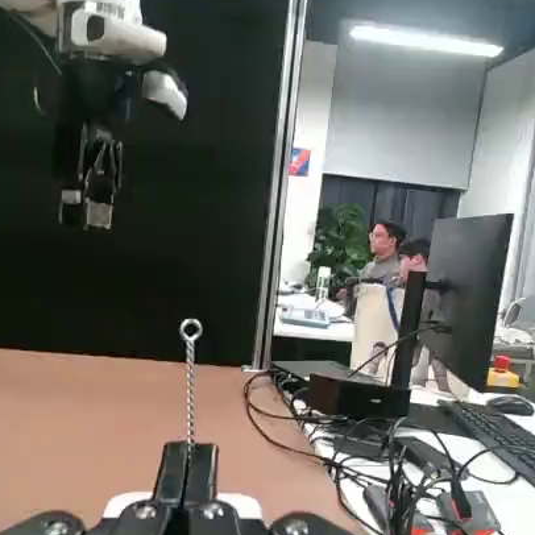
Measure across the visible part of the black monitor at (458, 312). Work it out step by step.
Actual size ≈ 31.4 cm
Edges: (449, 370), (473, 218)
Size in the image = √((473 − 449)² + (370 − 218)²) = 154 px
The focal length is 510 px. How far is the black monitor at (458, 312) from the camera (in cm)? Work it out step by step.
Depth = focal length × actual size ÷ size in the image = 510 × 31.4 ÷ 154 = 104.0 cm
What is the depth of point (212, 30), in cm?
124.9
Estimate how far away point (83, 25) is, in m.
0.430
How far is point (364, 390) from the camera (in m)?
1.014
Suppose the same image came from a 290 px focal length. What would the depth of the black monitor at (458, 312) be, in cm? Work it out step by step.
Depth = focal length × actual size ÷ size in the image = 290 × 31.4 ÷ 154 = 59.1 cm
